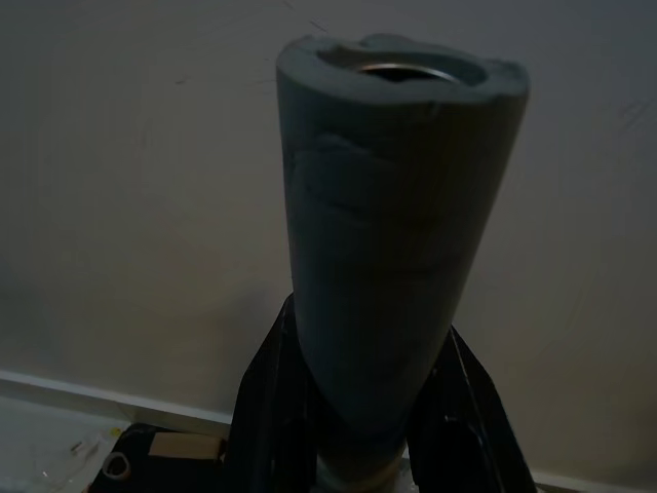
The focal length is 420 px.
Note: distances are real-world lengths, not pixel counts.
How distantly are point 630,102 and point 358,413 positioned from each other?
0.309 metres

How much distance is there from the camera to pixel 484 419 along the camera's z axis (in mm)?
64

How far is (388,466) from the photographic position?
8.2 cm

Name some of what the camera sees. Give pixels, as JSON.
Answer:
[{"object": "grey broom handle", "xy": [395, 237]}]

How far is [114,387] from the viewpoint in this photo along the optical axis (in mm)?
773

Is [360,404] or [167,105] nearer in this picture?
[360,404]

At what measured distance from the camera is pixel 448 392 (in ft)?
0.217

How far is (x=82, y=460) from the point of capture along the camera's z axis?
77.7 cm

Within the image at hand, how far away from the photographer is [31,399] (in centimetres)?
83.6

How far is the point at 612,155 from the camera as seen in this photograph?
29.9cm

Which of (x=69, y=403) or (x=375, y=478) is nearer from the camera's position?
(x=375, y=478)

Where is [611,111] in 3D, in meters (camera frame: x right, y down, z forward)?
(0.188, -0.091, 0.280)

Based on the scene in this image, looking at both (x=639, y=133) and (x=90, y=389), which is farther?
(x=90, y=389)

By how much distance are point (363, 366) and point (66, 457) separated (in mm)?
956

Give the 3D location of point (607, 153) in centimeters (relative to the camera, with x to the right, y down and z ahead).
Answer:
(19.7, -6.7, 29.9)

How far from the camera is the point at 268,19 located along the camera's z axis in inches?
11.33

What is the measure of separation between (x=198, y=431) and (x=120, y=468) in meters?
0.147
